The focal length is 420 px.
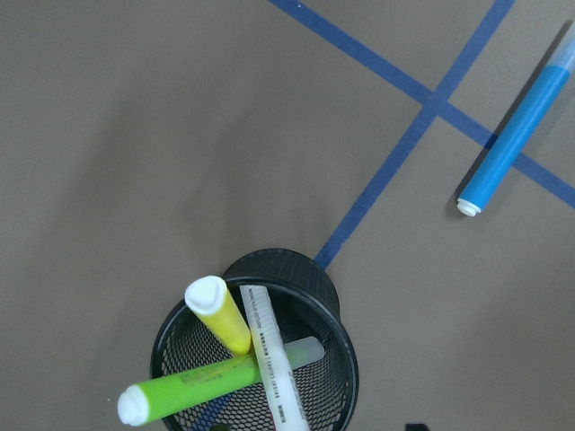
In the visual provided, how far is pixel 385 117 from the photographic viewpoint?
0.846ft

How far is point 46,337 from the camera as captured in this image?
288mm

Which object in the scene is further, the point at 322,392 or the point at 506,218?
the point at 506,218

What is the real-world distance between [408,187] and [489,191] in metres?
0.046

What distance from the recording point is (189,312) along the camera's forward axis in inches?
7.52

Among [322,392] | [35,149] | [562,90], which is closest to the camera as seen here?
[322,392]

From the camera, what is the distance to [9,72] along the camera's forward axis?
274 millimetres

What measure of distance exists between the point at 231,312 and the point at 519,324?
0.641 feet

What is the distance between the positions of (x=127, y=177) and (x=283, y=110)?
0.364 feet

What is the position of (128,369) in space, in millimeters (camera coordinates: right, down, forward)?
(-109, 104, 285)

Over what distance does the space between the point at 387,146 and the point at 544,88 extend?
0.093 m

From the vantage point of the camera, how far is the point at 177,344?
0.647ft

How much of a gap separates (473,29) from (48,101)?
0.273m

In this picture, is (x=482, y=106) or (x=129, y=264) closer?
(x=482, y=106)

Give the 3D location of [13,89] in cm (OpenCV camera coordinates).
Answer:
(-18.2, -8.5, 27.4)

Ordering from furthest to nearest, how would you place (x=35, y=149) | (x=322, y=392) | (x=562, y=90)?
1. (x=35, y=149)
2. (x=562, y=90)
3. (x=322, y=392)

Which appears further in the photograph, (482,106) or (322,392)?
(482,106)

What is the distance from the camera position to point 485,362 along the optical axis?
0.874ft

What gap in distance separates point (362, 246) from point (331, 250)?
2.0cm

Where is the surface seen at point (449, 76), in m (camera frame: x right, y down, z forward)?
(0.098, -0.085, 0.253)

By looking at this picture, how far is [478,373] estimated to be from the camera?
0.267 meters

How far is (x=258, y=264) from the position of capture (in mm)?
231

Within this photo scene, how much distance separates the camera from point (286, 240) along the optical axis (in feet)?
0.883
